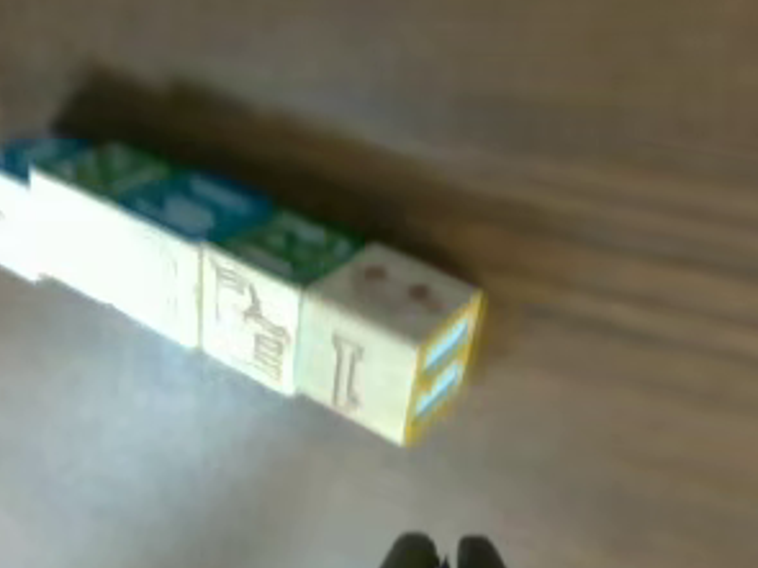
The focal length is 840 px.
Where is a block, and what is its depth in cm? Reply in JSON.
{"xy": [391, 314], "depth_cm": 17.8}
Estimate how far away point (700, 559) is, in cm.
19.3
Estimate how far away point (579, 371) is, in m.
0.190
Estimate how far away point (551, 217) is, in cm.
17.9
